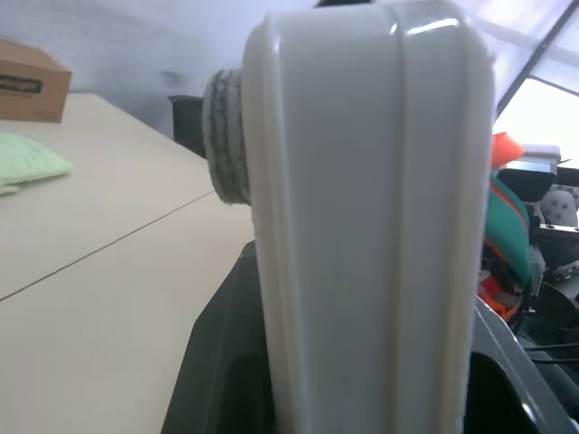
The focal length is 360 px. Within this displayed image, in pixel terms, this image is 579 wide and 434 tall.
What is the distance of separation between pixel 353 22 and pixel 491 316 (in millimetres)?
61

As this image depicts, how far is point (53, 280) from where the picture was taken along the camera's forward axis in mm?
328

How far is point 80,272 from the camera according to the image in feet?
1.143

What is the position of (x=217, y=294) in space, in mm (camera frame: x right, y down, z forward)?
(-14, 15, 70)

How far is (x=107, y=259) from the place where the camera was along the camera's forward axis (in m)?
0.376

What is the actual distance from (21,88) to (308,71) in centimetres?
68.0

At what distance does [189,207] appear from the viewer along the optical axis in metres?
0.529

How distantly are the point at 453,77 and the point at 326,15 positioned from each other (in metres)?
0.023

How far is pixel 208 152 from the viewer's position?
0.064 metres

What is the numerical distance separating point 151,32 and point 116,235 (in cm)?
65.6

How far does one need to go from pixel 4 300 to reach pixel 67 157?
25.2 cm

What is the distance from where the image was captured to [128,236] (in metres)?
0.420

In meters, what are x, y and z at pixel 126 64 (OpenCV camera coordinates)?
(-0.392, -0.370, 0.847)

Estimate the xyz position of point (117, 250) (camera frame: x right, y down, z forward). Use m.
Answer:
(-0.191, 0.036, 0.394)

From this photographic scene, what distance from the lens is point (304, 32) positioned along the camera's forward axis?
56mm

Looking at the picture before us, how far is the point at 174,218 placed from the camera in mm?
490

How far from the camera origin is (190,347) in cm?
6.2
